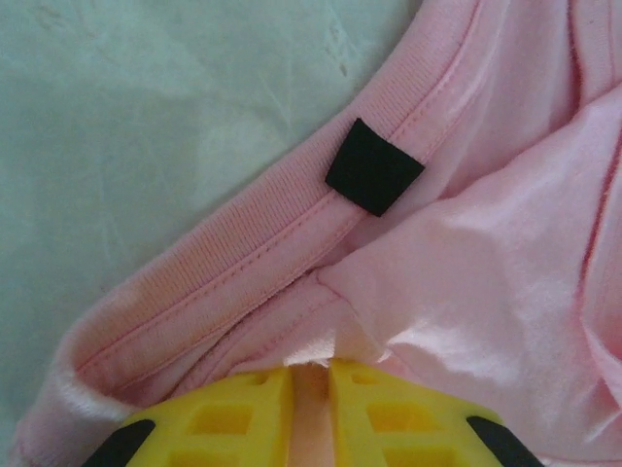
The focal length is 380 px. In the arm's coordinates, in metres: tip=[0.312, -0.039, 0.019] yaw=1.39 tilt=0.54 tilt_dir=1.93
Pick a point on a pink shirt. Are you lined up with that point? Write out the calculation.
Pink shirt: pixel (486, 263)
Going straight down, the gripper lands at: (308, 379)
Offset right in the image ≈ 0.053 m
Offset up in the image ≈ 0.024 m
Image right, in the arm's axes = (cos(yaw), sin(yaw)) = (cos(1.39), sin(1.39)) = (0.180, 0.984)
Image up, in the arm's axes = (-sin(yaw), cos(yaw)) = (-0.984, 0.180)
Move = offset right · image right + offset up · image up = 0.053 · (0.180, 0.984) + 0.024 · (-0.984, 0.180) = (-0.014, 0.056) m
New position = tip + move = (0.312, -0.039) + (-0.014, 0.056) = (0.298, 0.017) m
Length of the move = √((-0.014)² + 0.056²) = 0.058 m
Lined up (within 0.02 m)? 0.058 ≥ 0.02, so no
